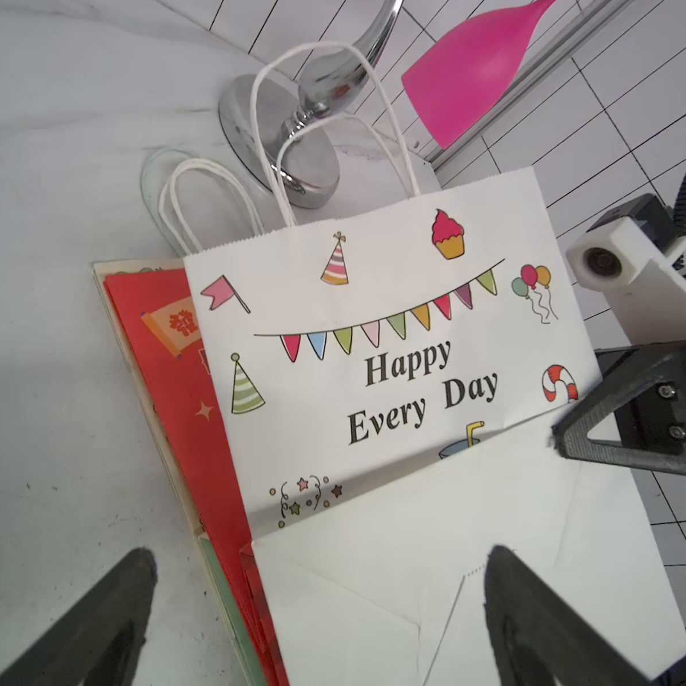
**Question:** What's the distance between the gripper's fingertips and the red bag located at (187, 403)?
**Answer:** Approximately 15.4 centimeters.

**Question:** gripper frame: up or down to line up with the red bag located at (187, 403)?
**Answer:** Down.

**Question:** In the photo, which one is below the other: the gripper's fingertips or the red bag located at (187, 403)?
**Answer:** The gripper's fingertips.

